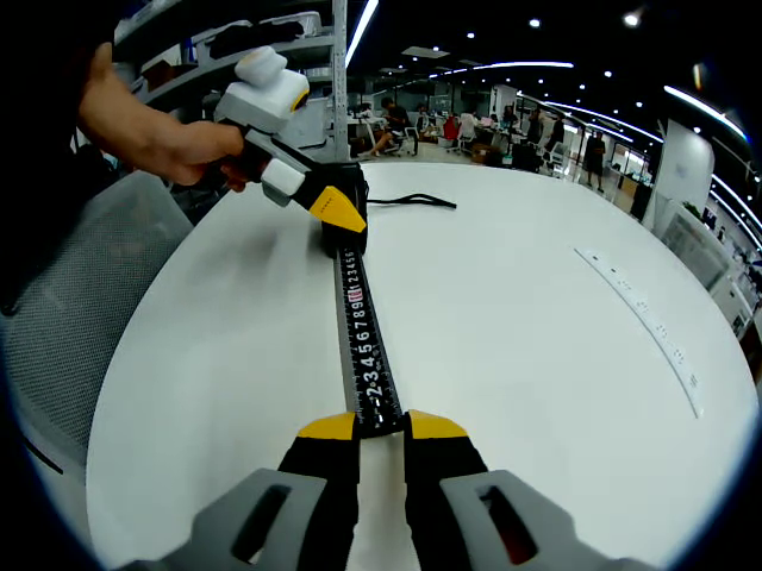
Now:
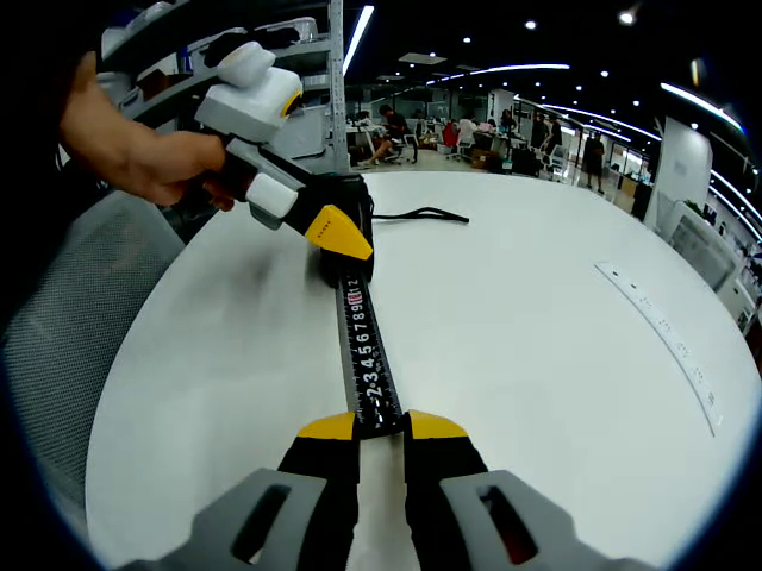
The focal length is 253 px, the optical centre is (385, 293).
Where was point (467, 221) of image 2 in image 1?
[455, 207]
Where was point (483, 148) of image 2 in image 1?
[484, 142]
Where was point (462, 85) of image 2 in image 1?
[465, 79]
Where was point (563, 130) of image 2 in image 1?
[566, 128]
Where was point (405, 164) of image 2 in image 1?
[405, 156]
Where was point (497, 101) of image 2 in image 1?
[499, 97]
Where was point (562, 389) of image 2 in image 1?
[530, 346]
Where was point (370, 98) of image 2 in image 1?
[372, 90]
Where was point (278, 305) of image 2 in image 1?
[283, 271]
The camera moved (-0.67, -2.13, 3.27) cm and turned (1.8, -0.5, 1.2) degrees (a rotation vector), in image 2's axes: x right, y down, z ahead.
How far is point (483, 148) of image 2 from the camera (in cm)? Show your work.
In image 1: (484, 142)
Lens distortion: too large to triangulate
Depth ≈ 418.1 cm
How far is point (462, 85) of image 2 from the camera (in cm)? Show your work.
In image 1: (465, 79)
Lens distortion: too large to triangulate
Depth ≈ 426.7 cm
